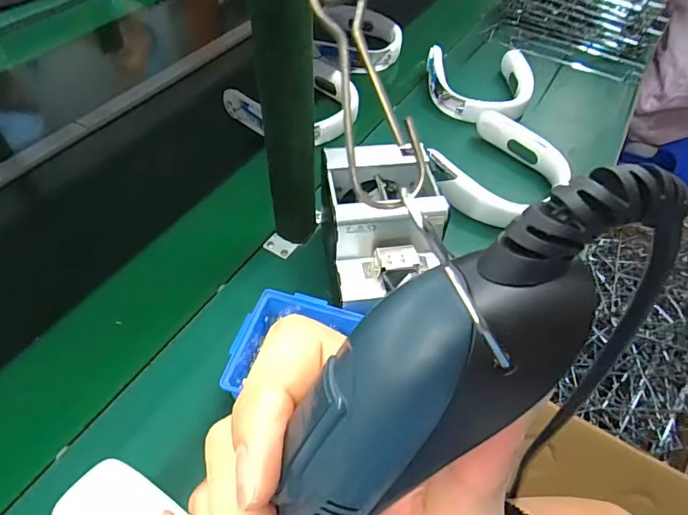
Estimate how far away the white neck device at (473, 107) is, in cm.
88.4
